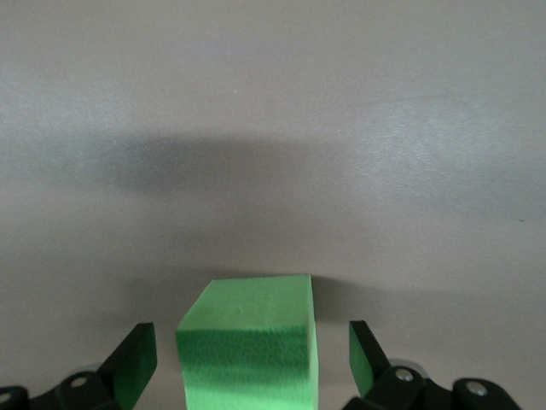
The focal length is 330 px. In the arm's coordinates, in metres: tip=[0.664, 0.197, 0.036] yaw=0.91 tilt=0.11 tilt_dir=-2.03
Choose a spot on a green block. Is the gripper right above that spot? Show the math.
Green block: at (247, 335)
Spot straight below the gripper: (253, 326)
Offset right in the picture ≈ 0.002 m
Offset up in the picture ≈ 0.009 m, ignoring height (the point only appears below the landing spot because of the viewpoint)
Picture right, in the arm's axes = (cos(yaw), sin(yaw)) = (cos(0.91), sin(0.91)) = (0.614, 0.790)
Picture up, in the arm's axes = (-sin(yaw), cos(yaw)) = (-0.790, 0.614)
Move = offset right × picture right + offset up × picture up = 0.002 × (0.614, 0.790) + 0.009 × (-0.790, 0.614) = (-0.006, 0.007) m
Target = tip + move = (0.664, 0.197) + (-0.006, 0.007) = (0.658, 0.204) m
Distance to move = √((-0.006)² + 0.007²) = 0.009 m
Lined up (within 0.02 m)? 0.009 < 0.02, so yes
